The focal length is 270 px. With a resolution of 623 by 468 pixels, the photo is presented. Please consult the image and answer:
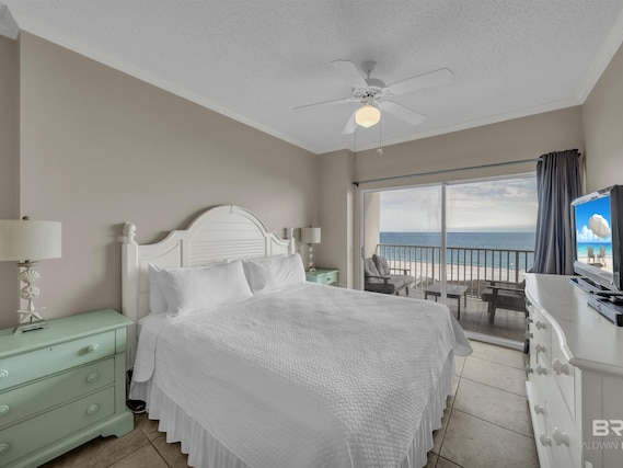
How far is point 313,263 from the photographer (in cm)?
437

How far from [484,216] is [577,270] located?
1.58m

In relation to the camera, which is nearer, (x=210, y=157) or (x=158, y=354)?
(x=158, y=354)

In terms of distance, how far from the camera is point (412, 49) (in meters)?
1.91

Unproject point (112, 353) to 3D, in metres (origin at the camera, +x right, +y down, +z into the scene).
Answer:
(-1.28, 0.77, 1.74)

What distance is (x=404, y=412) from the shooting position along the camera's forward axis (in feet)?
3.74

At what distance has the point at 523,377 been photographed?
7.92ft

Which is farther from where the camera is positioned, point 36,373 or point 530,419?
point 530,419

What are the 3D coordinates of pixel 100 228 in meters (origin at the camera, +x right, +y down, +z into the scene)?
(-1.62, -0.04, 2.07)

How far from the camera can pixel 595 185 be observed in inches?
91.9

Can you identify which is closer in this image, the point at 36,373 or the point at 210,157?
the point at 36,373

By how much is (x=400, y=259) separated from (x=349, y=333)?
2.86 m

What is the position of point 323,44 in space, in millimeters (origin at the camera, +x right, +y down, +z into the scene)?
(87, -1337, 1878)

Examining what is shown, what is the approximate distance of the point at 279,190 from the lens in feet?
12.1

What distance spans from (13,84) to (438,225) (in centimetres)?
415

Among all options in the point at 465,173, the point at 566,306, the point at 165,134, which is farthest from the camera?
the point at 465,173

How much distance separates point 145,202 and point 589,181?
13.4ft

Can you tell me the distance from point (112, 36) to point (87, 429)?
8.42ft

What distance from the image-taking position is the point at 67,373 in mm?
1570

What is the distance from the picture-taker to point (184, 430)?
1568 millimetres

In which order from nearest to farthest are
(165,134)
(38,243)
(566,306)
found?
(566,306) → (38,243) → (165,134)

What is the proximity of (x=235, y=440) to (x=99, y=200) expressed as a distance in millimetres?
1947

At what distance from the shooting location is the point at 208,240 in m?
2.72
